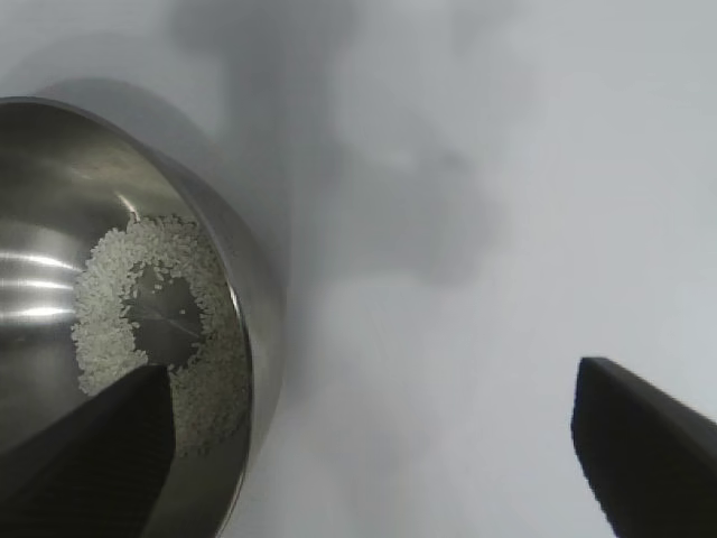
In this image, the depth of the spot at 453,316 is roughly 26.0 cm.
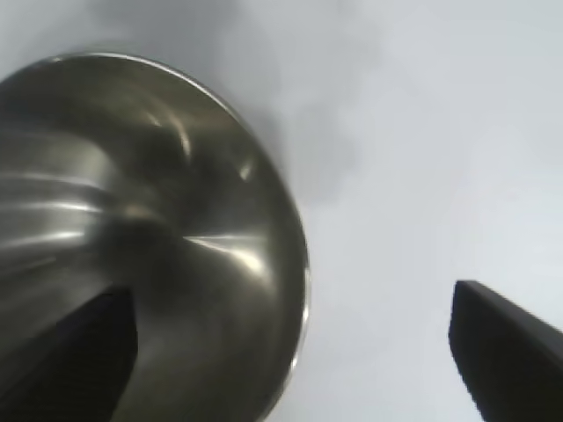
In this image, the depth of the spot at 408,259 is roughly 27.0 cm.
